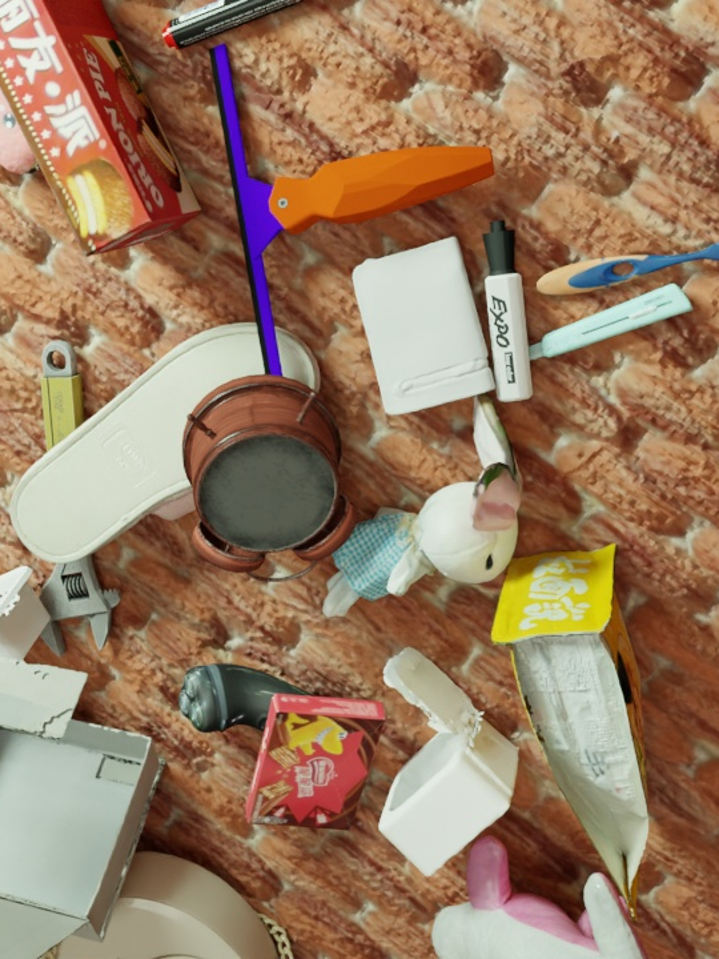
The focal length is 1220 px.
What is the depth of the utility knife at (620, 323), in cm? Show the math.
Edge pixels: (530, 348), (685, 295)
Real span across the line of sight ≈ 11.6 cm
Span in the image = sqrt((685 - 530)^2 + (348 - 295)^2) = 164 px
Distance from the camera = focal length * real span / span in the image = 1220 * 11.6 / 164 = 86.3 cm
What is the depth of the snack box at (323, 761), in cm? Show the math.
Edge pixels: (331, 696), (299, 826)
Real span across the line of sight ≈ 10.7 cm
Span in the image = sqrt((331 - 299)^2 + (826 - 696)^2) = 134 px
Distance from the camera = focal length * real span / span in the image = 1220 * 10.7 / 134 = 97.4 cm
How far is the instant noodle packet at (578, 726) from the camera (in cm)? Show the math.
Edge pixels: (564, 551), (631, 910)
Real span across the line of sight ≈ 25.9 cm
Span in the image = sqrt((631 - 564)^2 + (910 - 551)^2) = 365 px
Distance from the camera = focal length * real span / span in the image = 1220 * 25.9 / 365 = 86.6 cm
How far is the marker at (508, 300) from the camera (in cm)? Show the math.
Edge pixels: (497, 220), (515, 401)
Real span across the line of sight ≈ 12.9 cm
Span in the image = sqrt((515 - 497)^2 + (401 - 220)^2) = 182 px
Distance from the camera = focal length * real span / span in the image = 1220 * 12.9 / 182 = 86.5 cm
